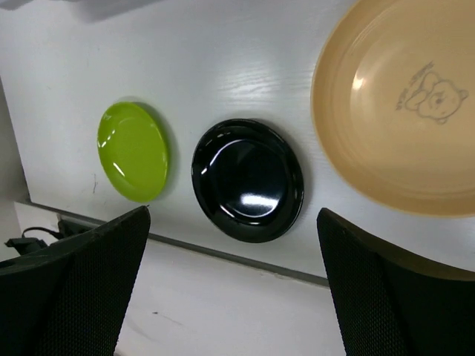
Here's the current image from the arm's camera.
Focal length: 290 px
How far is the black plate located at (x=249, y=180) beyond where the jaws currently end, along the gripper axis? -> 13.9 cm
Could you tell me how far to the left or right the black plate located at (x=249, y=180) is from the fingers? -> Right by 1.2 cm
